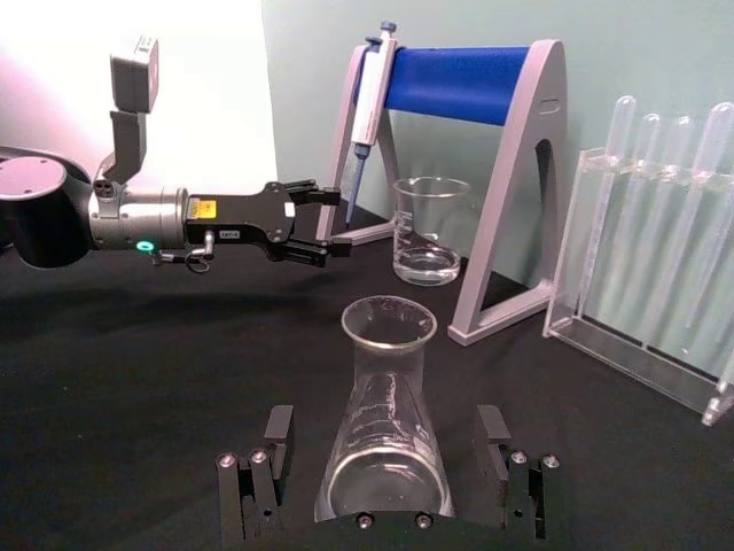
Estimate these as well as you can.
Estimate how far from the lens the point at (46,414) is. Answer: 14.1 inches
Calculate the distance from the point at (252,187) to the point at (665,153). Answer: 35.8 inches
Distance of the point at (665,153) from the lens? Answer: 13.5 inches
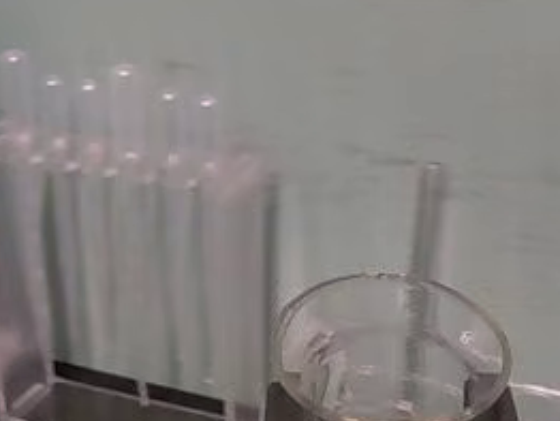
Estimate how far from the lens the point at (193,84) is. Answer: 18.9 inches
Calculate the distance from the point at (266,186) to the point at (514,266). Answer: 5.7 inches
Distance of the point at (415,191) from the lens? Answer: 17.8 inches
